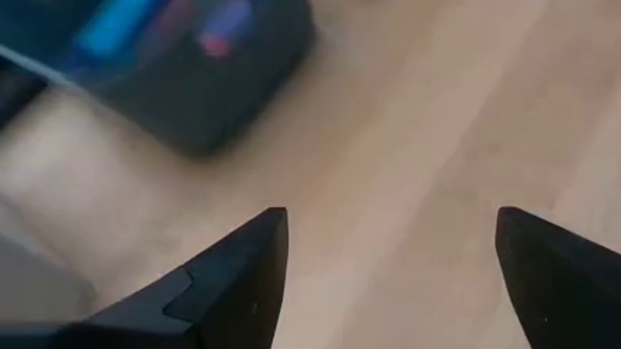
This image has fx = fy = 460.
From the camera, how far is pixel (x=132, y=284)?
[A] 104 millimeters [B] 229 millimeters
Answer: [B]
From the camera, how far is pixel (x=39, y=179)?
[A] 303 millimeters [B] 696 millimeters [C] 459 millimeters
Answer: [A]
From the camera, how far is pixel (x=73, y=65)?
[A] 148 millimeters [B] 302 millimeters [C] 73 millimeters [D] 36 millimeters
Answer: [B]
